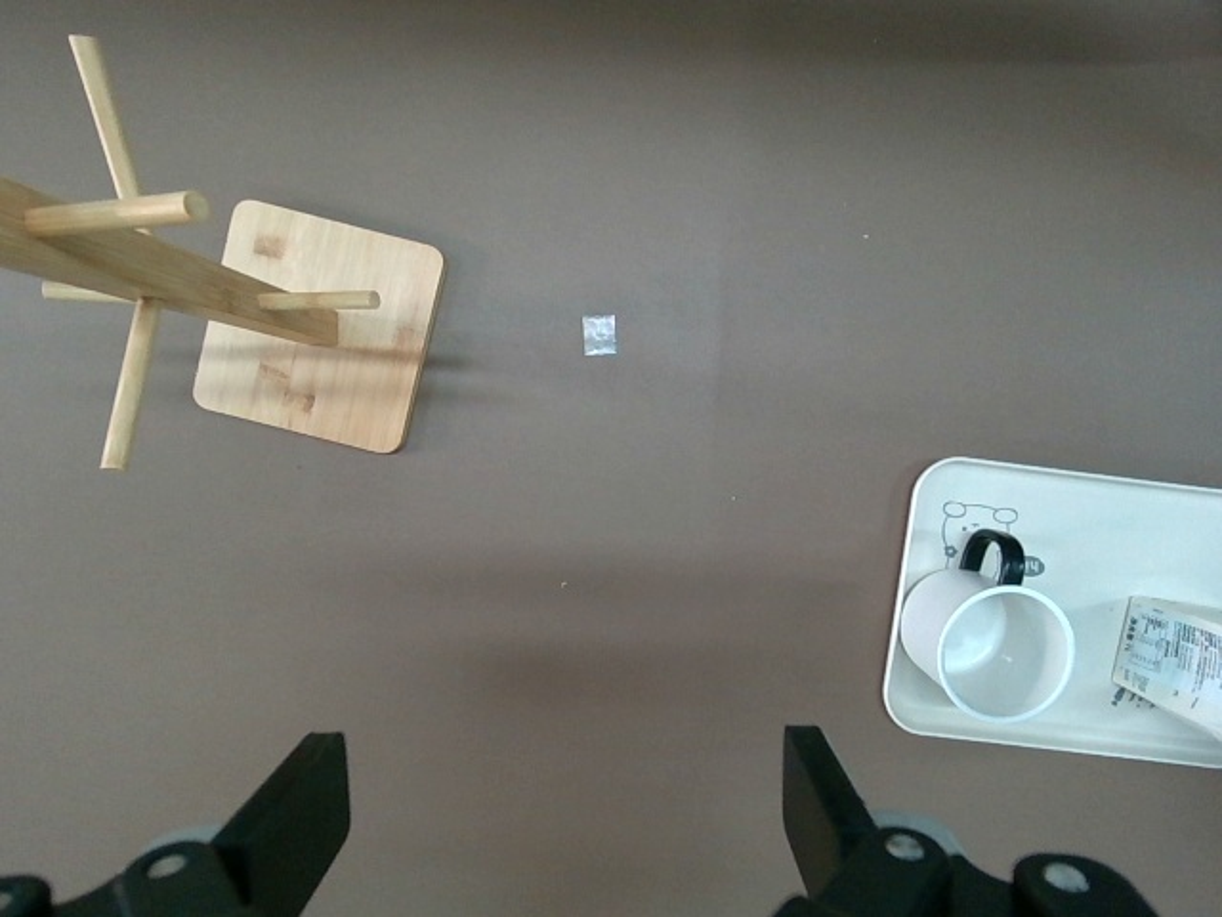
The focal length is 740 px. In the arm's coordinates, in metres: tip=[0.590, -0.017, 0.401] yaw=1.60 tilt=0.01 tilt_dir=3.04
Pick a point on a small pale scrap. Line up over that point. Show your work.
Small pale scrap: pixel (602, 333)
Where the gripper would land: (603, 508)
Gap right in the image ≈ 0.003 m
Gap up in the image ≈ 0.133 m
Image right, in the arm's axes = (cos(yaw), sin(yaw)) = (cos(1.60), sin(1.60)) = (-0.029, 1.000)
Image up, in the arm's axes = (-sin(yaw), cos(yaw)) = (-1.000, -0.029)
Move = gap right × image right + gap up × image up = 0.003 × (-0.029, 1.000) + 0.133 × (-1.000, -0.029) = (-0.133, -0.001) m
New position = tip + move = (0.590, -0.017) + (-0.133, -0.001) = (0.457, -0.018) m
Distance to move = √((-0.133)² + (-0.001)²) = 0.133 m
Lined up before moving (within 0.02 m)? 0.133 ≥ 0.02, so no
